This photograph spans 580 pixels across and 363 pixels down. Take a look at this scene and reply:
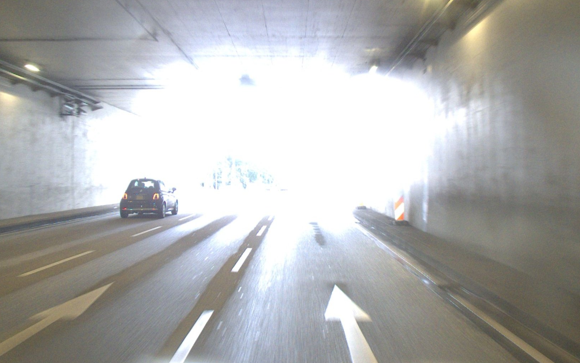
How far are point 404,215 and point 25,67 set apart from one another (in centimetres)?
1269

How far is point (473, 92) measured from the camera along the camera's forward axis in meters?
11.0

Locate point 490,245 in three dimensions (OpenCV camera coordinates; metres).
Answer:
(3.51, 1.06, 9.94)

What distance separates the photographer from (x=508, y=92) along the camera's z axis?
30.1 feet

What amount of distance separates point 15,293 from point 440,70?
9.96 metres

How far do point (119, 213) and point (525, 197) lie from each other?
19879mm

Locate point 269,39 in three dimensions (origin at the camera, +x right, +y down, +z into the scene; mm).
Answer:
(-570, -3704, 15831)

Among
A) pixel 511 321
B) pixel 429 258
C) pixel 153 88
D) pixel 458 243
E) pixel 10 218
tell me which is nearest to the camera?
pixel 511 321

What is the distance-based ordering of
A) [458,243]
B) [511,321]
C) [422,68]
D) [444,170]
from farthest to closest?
1. [422,68]
2. [444,170]
3. [458,243]
4. [511,321]

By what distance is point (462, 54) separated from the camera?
11.7 metres

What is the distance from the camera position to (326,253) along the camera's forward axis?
37.7 feet

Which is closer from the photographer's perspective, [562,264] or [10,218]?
[562,264]

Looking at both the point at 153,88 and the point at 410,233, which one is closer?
the point at 410,233

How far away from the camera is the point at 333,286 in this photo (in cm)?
815

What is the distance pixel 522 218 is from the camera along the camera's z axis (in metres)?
8.67

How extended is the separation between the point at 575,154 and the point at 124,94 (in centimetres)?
2178

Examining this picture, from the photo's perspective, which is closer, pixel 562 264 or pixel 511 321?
pixel 511 321

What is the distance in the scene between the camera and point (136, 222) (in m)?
19.9

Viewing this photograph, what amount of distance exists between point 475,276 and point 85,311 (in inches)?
203

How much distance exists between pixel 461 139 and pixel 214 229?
8149 millimetres

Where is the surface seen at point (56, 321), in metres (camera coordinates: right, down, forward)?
(-2.49, 1.42, 6.25)

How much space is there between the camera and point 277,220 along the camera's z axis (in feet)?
66.8

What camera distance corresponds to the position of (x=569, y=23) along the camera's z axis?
7.06m
